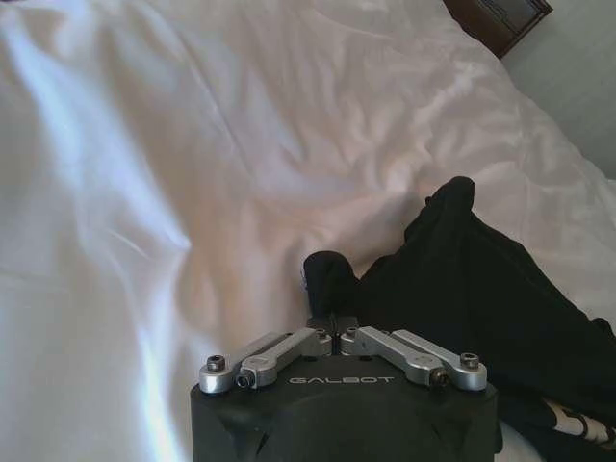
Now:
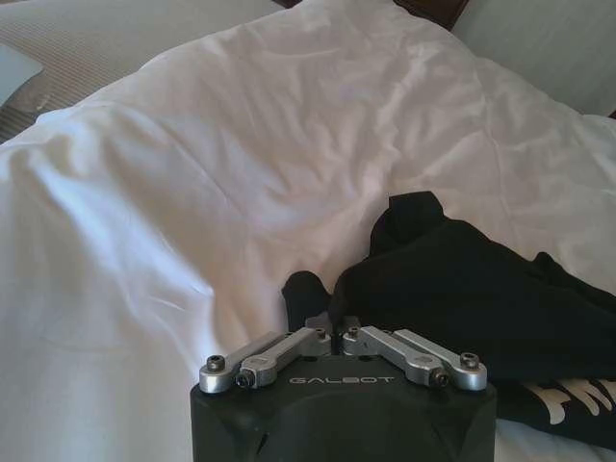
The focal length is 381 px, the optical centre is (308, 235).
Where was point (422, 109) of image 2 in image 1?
[460, 122]
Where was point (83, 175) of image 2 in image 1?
[66, 58]
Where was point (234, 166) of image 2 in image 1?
[252, 113]
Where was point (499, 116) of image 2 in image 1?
[532, 154]
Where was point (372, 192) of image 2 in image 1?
[396, 189]
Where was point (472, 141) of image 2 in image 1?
[504, 169]
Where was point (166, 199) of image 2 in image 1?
[164, 123]
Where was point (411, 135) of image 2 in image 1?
[445, 144]
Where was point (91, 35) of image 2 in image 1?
out of view
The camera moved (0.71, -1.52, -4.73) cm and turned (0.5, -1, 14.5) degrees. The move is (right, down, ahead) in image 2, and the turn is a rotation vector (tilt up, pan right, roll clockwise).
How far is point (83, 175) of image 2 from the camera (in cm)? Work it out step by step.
Match in image 1: (66, 58)
Lens distortion: small
With the camera's turn undone = (66, 58) rotated by (-0.5, 1, -14.5) degrees = (40, 128)
Shift in y = 128 - 175 = -47 px
Pixels from centre = 128 - 235 = -107 px
Depth = (focal length × move down - pixels from centre × move ahead) / shift = (381 × (-1.52) - (-107) × (-4.73)) / (-47) = (-579.12 - 506.11) / (-47) = -1085.23 / (-47) = 23.1 cm
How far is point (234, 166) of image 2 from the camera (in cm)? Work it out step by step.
Match in image 1: (252, 113)
Lens distortion: small
With the camera's turn undone = (252, 113) rotated by (-0.5, 1, -14.5) degrees = (231, 134)
Shift in y = 134 - 166 = -32 px
Pixels from centre = 134 - 235 = -101 px
Depth = (focal length × move down - pixels from centre × move ahead) / shift = (381 × (-1.52) - (-101) × (-4.73)) / (-32) = (-579.12 - 477.73) / (-32) = -1056.85 / (-32) = 33.0 cm
